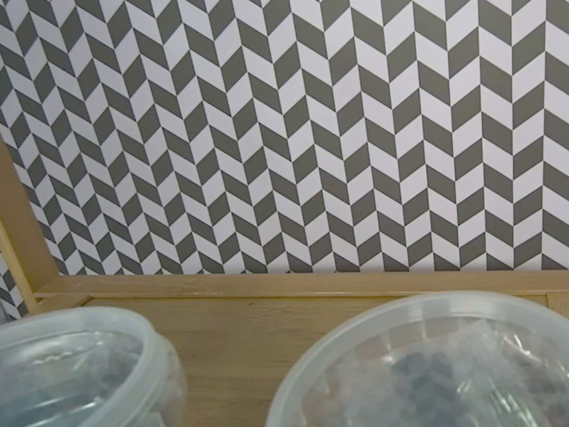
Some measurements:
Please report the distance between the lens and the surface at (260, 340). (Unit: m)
0.235
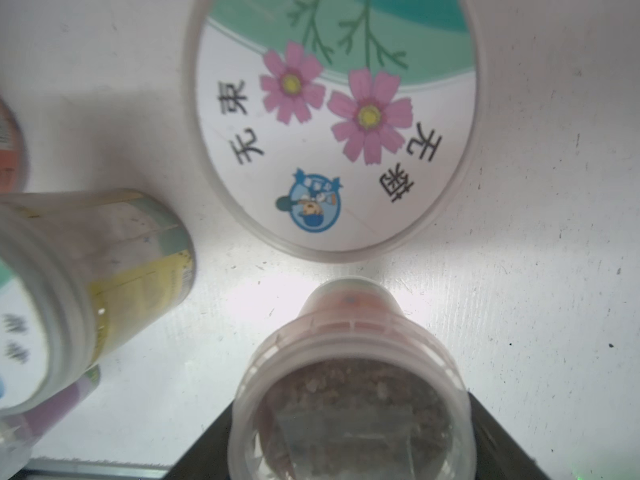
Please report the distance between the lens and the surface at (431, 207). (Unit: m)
0.075
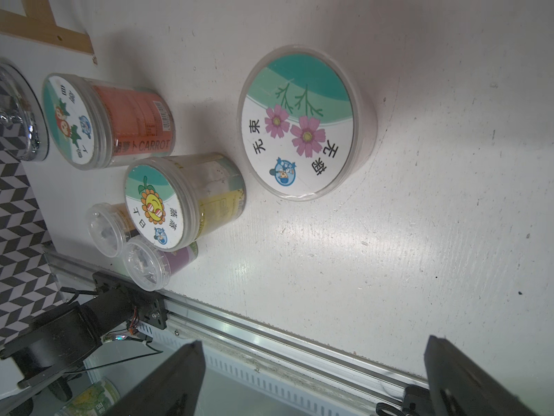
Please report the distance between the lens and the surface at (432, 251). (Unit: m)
0.197
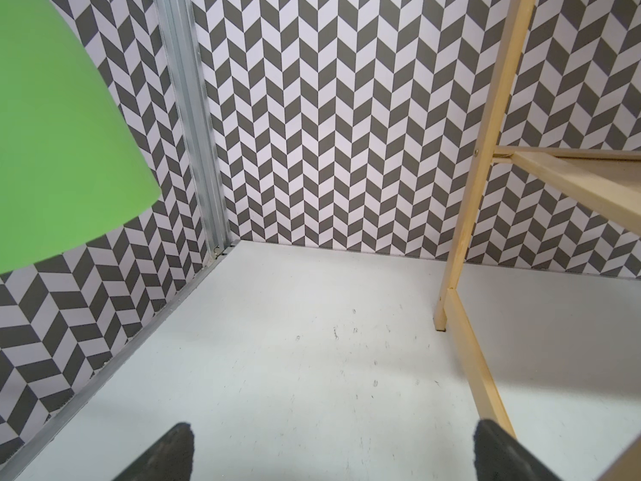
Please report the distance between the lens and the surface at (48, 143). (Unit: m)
0.092
